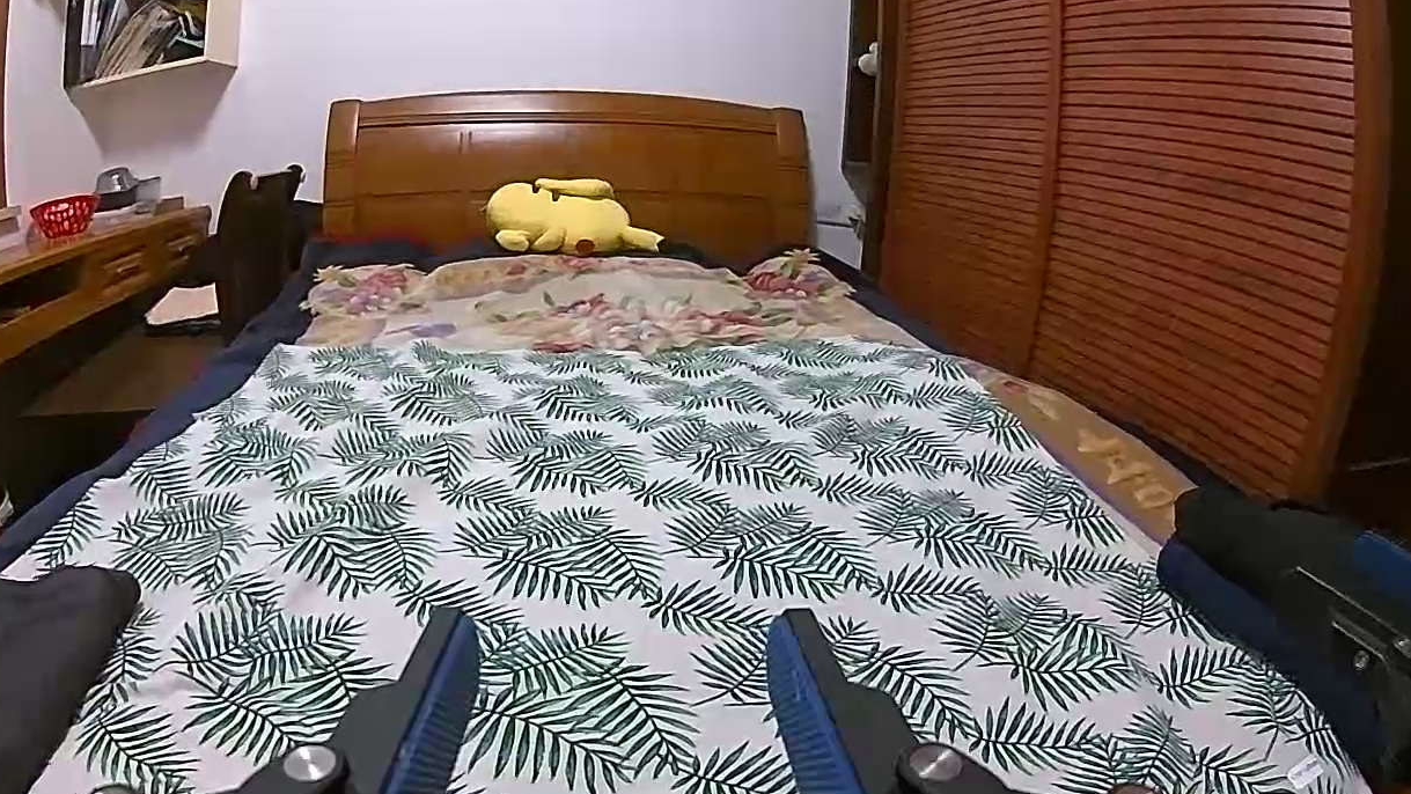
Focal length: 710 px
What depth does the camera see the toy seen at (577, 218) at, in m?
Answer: roughly 1.830 m
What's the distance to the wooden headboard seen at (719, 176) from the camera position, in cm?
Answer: roughly 203.8 cm
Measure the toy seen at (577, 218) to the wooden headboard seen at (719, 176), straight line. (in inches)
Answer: roughly 20.0 in
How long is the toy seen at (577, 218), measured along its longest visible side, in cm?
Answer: roughly 38.7 cm
